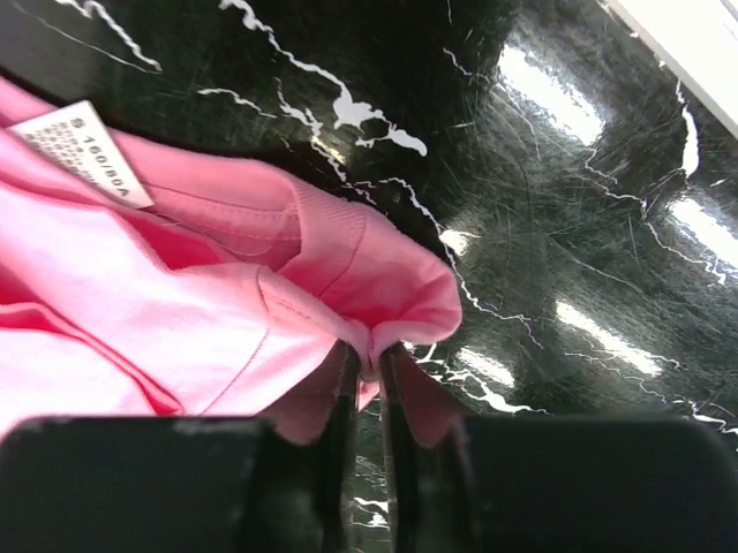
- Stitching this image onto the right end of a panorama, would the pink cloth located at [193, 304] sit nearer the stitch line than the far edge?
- yes
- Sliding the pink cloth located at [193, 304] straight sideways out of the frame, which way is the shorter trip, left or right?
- left
